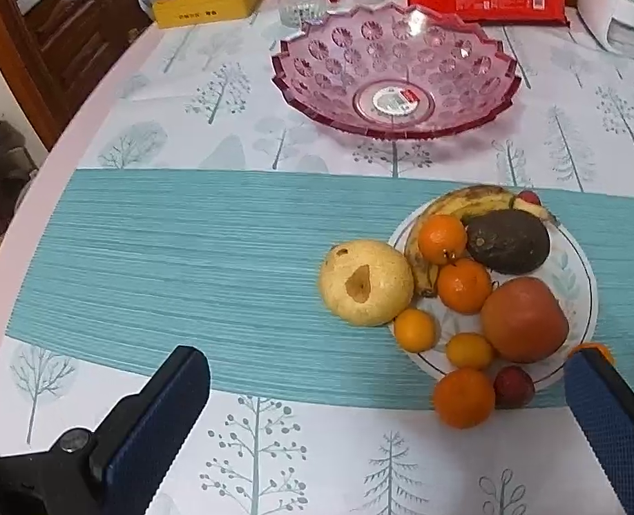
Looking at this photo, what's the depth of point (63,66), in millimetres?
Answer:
roughly 1231 mm
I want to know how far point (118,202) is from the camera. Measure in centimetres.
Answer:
roughly 44.5 cm
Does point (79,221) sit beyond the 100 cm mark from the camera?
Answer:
no
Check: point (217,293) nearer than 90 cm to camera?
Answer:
yes
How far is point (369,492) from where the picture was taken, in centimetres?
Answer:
roughly 27.7 cm
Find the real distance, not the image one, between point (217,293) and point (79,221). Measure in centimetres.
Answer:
roughly 21.1 cm
